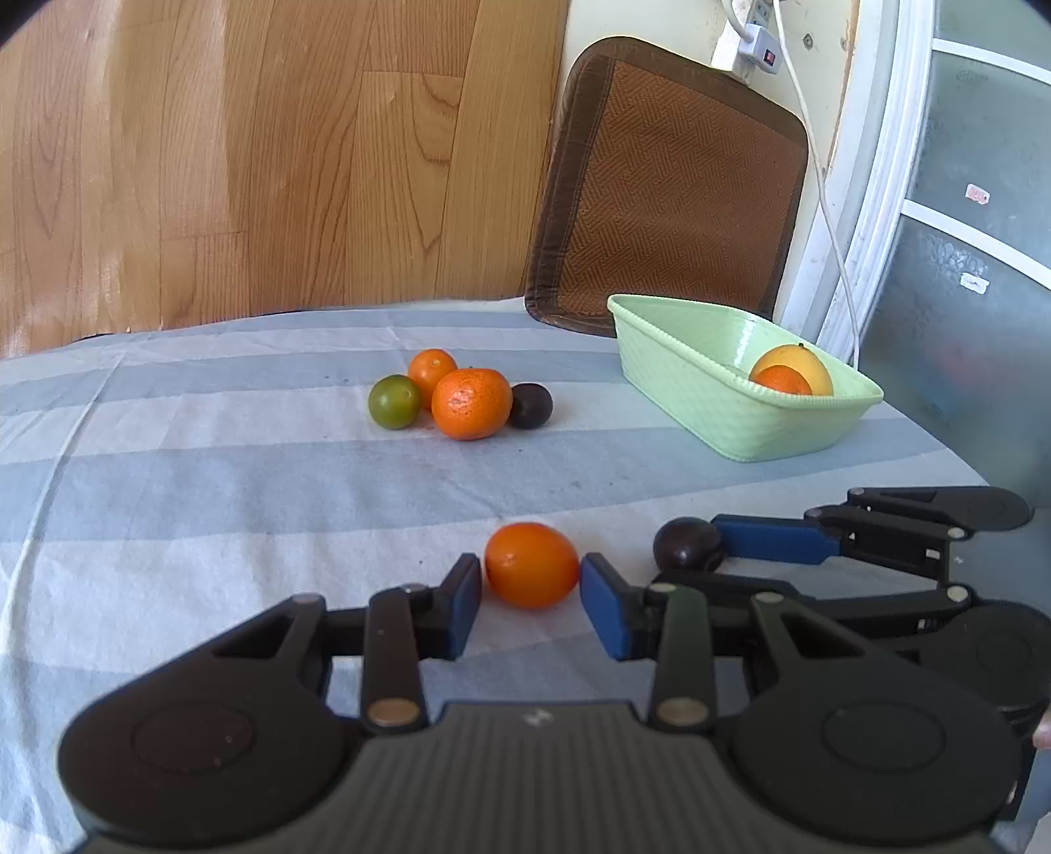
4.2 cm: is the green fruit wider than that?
No.
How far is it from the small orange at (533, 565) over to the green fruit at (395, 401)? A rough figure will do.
About 12 cm.
